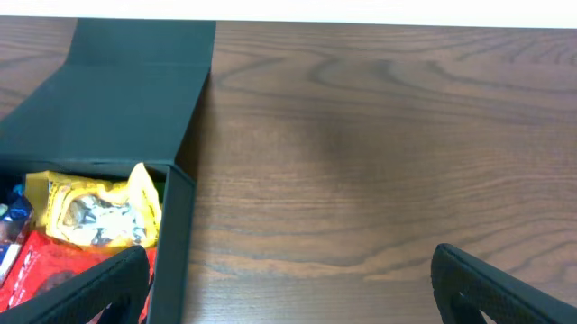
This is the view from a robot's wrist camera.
Which side of the box at column 101, row 121 would you tap to send it away from the middle of the picture, left or right?
Right.
To push the yellow packet at column 99, row 214 aside, should the gripper travel along the left or right part of the frame?
Left.
